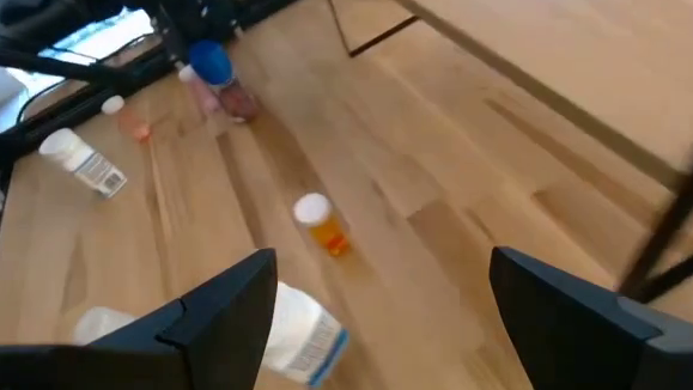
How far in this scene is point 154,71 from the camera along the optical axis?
0.620 meters

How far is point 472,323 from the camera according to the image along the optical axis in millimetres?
271

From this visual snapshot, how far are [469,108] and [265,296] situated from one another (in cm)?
34.2

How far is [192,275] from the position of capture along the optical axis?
0.368 m

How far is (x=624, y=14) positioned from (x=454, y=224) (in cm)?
17.9

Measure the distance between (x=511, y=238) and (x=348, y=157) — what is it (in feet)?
0.573

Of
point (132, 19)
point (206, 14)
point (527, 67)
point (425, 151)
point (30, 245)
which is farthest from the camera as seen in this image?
point (132, 19)

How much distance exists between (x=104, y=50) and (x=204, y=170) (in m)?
0.483

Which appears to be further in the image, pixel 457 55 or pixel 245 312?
pixel 457 55

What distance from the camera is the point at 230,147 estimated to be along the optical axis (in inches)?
18.18

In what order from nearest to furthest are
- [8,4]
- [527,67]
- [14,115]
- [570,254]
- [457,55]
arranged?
[527,67], [570,254], [457,55], [14,115], [8,4]

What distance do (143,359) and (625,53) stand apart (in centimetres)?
22.0

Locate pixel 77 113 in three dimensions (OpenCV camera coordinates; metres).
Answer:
(-0.426, -0.130, 0.616)

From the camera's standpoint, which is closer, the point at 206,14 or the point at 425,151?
the point at 425,151

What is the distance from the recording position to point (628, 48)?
0.179 meters

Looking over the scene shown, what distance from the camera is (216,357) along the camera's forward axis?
69 mm

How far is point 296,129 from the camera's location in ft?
1.461

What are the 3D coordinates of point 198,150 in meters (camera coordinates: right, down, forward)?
(-0.181, -0.055, 0.478)

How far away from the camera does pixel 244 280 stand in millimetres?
84

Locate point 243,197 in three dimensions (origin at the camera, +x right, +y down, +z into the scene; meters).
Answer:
(-0.107, 0.003, 0.408)

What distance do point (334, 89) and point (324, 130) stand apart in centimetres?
6.8

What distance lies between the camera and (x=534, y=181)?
319 mm

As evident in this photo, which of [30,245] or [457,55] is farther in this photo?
[30,245]
